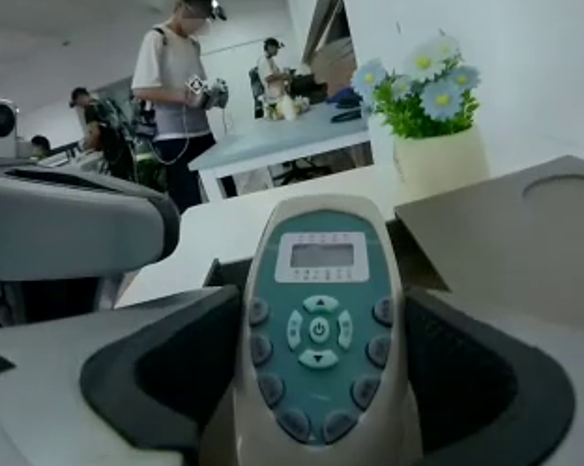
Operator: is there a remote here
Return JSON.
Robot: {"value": true}
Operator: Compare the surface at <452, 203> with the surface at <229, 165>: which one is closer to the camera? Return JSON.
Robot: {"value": "surface at <452, 203>"}
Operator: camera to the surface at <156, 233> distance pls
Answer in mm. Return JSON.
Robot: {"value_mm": 99}
